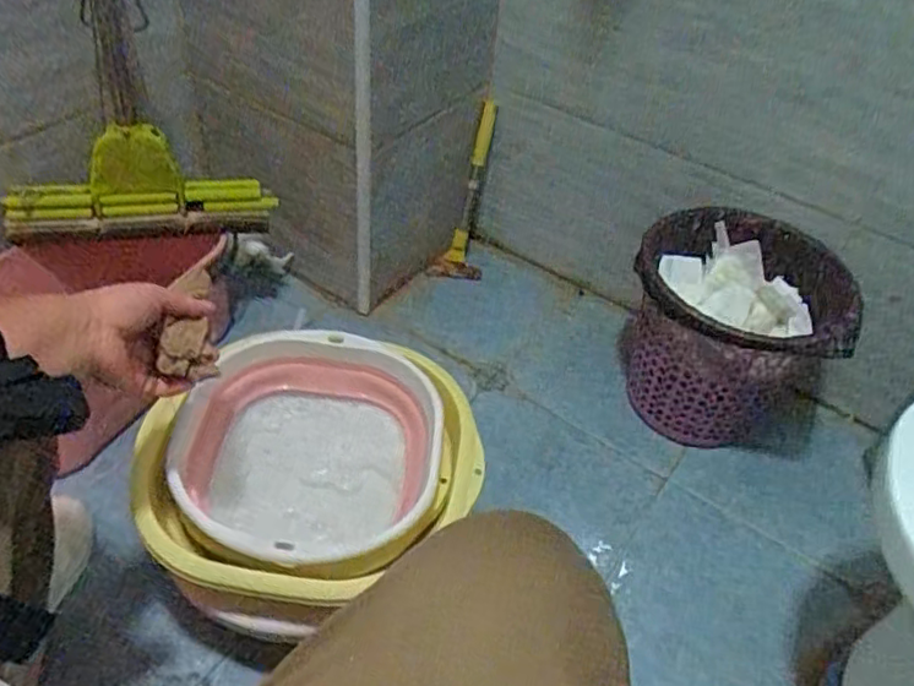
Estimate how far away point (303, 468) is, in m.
0.732
